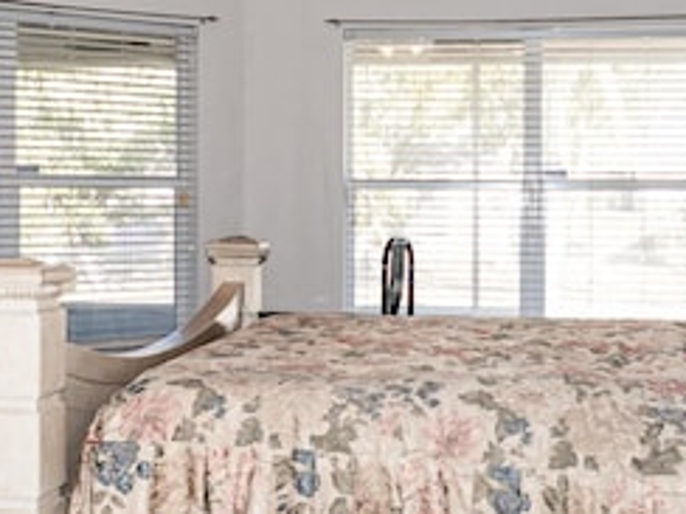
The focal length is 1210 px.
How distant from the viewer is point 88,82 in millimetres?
5385

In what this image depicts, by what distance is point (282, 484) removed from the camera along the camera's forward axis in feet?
7.21

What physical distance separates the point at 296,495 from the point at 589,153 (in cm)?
367

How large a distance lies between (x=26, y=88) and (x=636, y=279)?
9.37 ft

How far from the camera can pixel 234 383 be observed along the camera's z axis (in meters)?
2.28

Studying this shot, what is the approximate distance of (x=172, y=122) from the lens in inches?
220

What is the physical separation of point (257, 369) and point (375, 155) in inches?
133

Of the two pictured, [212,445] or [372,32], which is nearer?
[212,445]

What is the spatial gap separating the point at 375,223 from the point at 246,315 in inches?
86.7

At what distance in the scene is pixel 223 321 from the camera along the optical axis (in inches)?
132

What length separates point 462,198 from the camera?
5.65m

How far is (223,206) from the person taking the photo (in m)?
5.67

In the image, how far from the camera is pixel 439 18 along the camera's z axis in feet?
18.1

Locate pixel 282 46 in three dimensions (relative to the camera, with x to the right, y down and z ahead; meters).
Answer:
(-0.29, -0.99, 5.66)

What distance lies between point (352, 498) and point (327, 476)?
0.06 m

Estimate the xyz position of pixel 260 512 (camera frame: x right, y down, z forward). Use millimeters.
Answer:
(-150, 458, 2194)

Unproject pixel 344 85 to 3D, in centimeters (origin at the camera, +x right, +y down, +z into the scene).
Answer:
(1, -81, 566)

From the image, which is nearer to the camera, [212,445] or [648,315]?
[212,445]

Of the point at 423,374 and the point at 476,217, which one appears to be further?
the point at 476,217

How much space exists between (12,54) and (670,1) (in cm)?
290

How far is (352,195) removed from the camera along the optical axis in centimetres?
571
